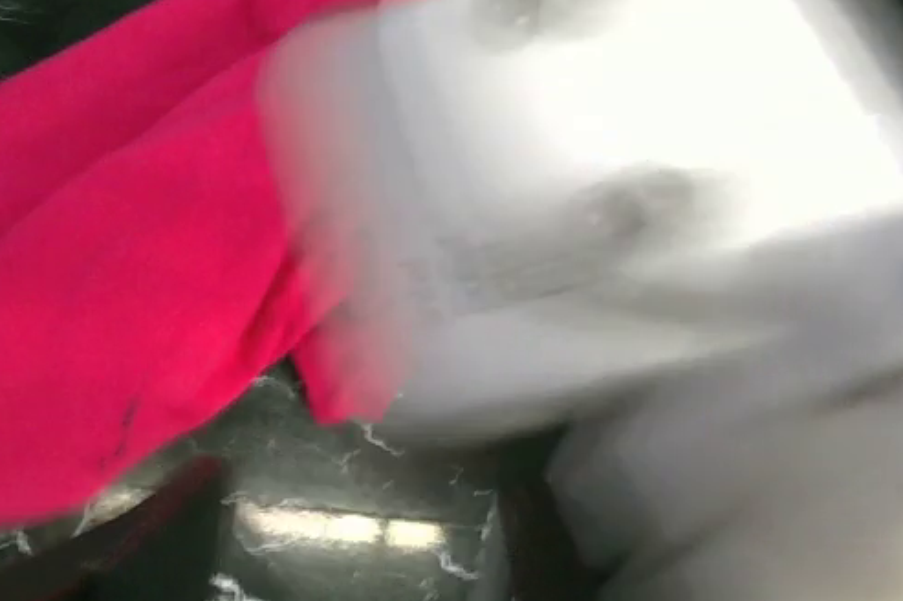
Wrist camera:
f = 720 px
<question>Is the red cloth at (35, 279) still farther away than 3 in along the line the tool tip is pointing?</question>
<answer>Yes.</answer>
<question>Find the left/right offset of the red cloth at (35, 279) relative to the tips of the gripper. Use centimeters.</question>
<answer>Left: 12 cm.</answer>
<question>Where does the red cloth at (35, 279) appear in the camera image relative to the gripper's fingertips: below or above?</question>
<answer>Above.</answer>
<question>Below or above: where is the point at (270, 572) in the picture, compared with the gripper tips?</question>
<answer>Below.</answer>
